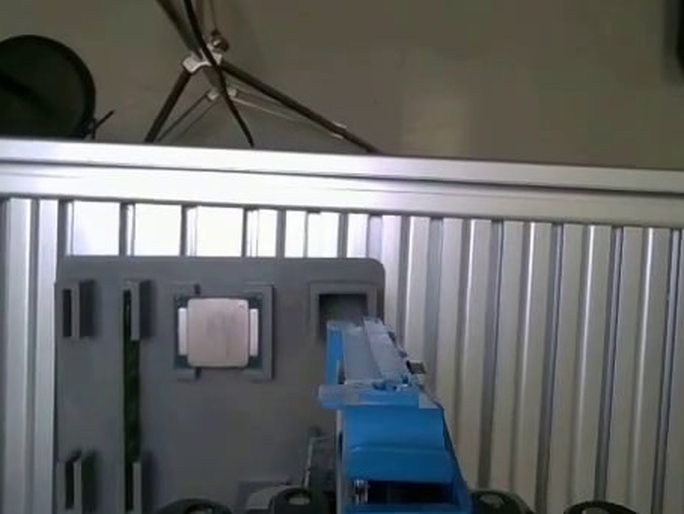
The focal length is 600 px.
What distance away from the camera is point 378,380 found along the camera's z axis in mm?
145

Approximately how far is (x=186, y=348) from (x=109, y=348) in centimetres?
4.8

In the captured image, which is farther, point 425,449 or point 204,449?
point 204,449

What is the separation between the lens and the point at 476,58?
123.1 centimetres

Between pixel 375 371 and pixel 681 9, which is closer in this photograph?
pixel 375 371

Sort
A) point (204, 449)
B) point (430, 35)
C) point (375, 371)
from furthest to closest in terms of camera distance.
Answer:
1. point (430, 35)
2. point (204, 449)
3. point (375, 371)

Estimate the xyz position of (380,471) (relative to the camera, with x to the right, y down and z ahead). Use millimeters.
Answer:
(7, 40, 111)

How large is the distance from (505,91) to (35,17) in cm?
94.3

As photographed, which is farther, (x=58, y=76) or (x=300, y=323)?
(x=58, y=76)

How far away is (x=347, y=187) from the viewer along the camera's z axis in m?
0.390

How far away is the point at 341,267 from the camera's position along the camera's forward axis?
1.243 ft

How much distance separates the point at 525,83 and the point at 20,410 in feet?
3.731

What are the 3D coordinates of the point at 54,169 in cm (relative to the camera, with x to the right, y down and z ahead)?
(-18.1, -5.5, 37.1)

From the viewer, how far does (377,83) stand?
120.7 centimetres

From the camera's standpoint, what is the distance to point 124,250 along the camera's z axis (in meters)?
0.377

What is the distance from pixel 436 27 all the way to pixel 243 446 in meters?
1.067

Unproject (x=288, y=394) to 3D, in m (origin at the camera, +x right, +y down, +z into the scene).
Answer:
(-0.034, 0.086, 0.372)

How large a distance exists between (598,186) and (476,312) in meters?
0.119

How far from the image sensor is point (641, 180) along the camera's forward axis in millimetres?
408

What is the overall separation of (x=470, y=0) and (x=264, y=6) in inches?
16.60

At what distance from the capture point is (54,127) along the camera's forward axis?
3.452 feet

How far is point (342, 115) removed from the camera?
1197mm

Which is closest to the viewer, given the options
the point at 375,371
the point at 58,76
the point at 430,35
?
the point at 375,371
